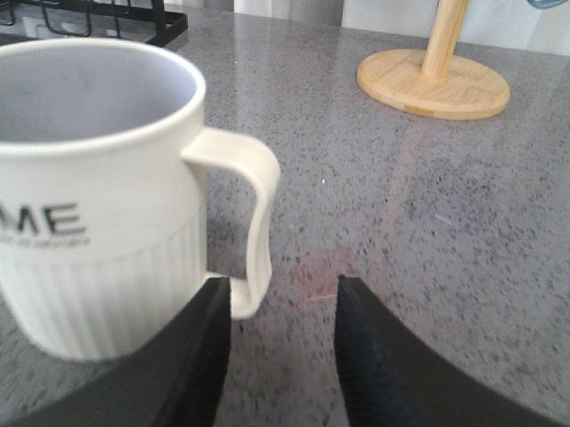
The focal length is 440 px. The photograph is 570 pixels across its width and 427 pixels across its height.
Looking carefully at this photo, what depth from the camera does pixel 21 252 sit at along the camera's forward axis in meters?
0.125

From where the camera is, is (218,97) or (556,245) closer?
(556,245)

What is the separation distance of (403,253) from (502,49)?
389 mm

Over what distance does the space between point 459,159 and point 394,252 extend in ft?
0.380

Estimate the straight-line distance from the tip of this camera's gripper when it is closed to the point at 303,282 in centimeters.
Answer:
9.1

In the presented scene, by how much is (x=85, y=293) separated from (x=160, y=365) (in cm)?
7.6

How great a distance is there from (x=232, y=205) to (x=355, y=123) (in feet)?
0.456

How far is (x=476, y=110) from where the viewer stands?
13.91 inches

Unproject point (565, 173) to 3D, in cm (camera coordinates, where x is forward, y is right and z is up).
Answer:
(30.0, 19.3, 2.0)

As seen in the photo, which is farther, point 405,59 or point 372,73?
point 405,59

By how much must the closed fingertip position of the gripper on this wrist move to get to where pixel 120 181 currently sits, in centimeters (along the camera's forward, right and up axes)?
(0.4, -4.7, 3.8)

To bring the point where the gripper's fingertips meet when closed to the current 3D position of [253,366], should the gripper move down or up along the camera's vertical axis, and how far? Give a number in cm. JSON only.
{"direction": "down", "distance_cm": 3.2}

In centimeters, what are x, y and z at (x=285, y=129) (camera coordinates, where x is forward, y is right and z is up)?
(32.4, 0.3, 5.5)

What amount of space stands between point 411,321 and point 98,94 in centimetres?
16.0

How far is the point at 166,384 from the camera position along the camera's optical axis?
70 millimetres

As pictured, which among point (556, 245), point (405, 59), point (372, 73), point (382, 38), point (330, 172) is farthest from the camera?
point (382, 38)

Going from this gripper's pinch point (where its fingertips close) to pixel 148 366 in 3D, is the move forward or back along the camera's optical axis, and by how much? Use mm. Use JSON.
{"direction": "back", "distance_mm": 38}

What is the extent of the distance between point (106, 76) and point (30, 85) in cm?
2.6

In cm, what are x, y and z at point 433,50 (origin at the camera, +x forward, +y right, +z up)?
(38.3, 13.1, 13.3)

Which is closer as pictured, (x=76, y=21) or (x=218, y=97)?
(x=218, y=97)

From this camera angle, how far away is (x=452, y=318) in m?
0.197

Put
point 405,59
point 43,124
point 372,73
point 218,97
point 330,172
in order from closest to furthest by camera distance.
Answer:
point 43,124 → point 330,172 → point 218,97 → point 372,73 → point 405,59

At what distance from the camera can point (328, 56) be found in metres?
0.452

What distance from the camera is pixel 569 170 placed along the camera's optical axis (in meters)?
0.303

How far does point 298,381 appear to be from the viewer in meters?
0.168

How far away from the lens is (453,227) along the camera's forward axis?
0.248 m

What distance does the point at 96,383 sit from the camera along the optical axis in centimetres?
7.2
